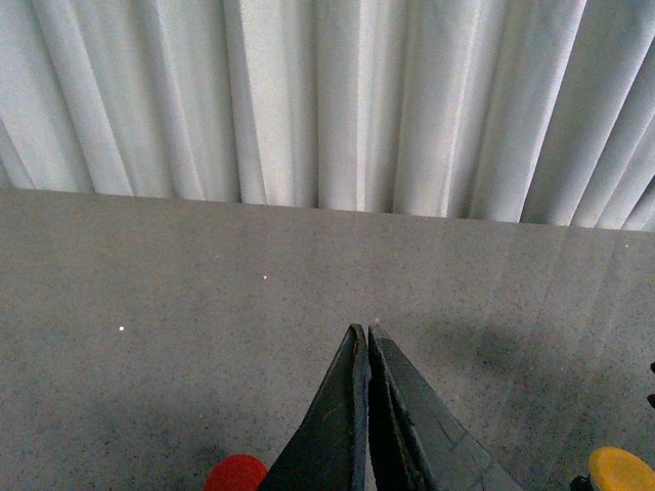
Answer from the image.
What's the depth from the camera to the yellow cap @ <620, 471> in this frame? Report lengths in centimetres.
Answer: Roughly 24.4 centimetres from the viewpoint.
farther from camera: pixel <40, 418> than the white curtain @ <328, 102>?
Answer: Nope
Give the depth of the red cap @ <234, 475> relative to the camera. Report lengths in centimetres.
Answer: The depth is 23.8 centimetres.
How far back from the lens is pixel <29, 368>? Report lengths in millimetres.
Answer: Roughly 401 millimetres.
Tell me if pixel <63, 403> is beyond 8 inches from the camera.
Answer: Yep
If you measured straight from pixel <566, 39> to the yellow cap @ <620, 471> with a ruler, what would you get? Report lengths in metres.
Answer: That's roughly 0.477 metres.
